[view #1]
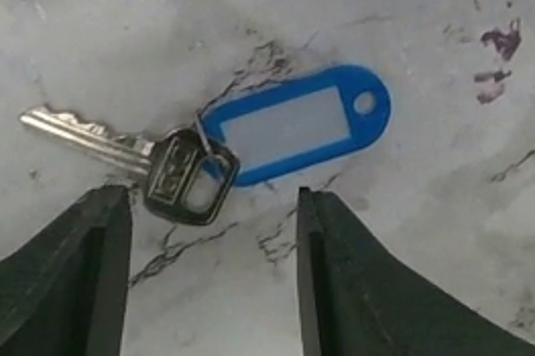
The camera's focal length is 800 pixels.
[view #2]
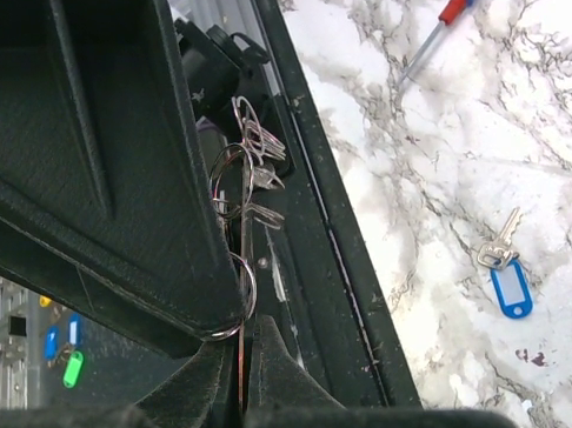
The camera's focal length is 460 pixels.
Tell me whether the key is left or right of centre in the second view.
Right

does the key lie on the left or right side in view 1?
Left

